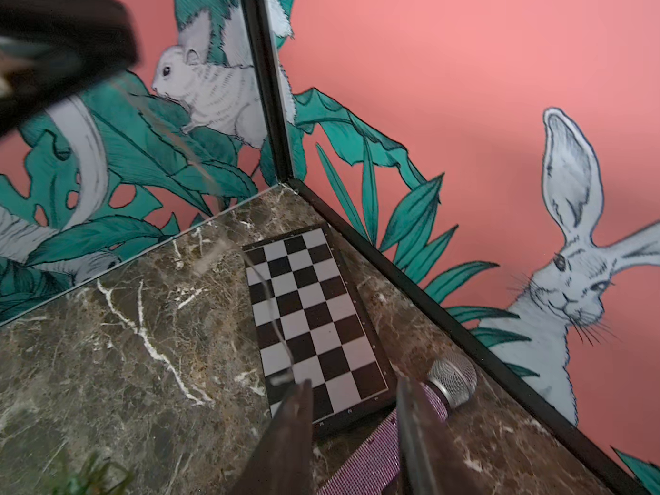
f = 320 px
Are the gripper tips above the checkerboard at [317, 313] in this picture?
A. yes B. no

B. no

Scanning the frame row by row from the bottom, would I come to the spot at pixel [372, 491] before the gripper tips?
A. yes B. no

A. yes

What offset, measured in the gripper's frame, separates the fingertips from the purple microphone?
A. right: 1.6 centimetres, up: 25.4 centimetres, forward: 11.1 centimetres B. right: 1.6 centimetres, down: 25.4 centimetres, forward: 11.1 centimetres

B. right: 1.6 centimetres, down: 25.4 centimetres, forward: 11.1 centimetres

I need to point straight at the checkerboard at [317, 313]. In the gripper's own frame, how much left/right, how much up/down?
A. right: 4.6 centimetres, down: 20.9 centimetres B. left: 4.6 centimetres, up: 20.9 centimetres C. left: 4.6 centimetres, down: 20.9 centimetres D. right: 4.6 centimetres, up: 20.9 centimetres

C. left: 4.6 centimetres, down: 20.9 centimetres

